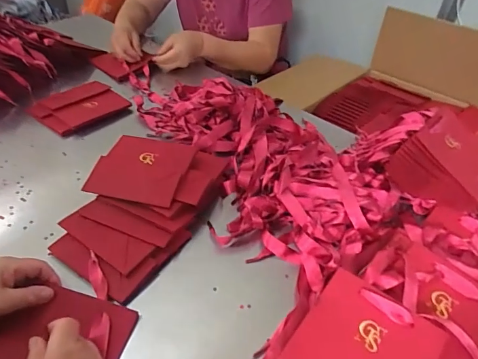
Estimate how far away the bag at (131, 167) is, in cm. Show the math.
Opposite edges: (82, 189), (195, 149)
Physical size ≈ 19.0 cm
Apparent size = √((195 - 82)² + (189 - 149)²) = 120 px
Focal length ≈ 380 px
Depth = focal length · physical size / apparent size = 380 · 19.0 / 120 = 60.2 cm
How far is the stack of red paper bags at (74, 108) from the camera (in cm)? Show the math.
Opposite edges: (28, 111), (131, 103)
Physical size ≈ 21.4 cm
Apparent size = √((131 - 28)² + (111 - 103)²) = 103 px
Depth = focal length · physical size / apparent size = 380 · 21.4 / 103 = 79.0 cm
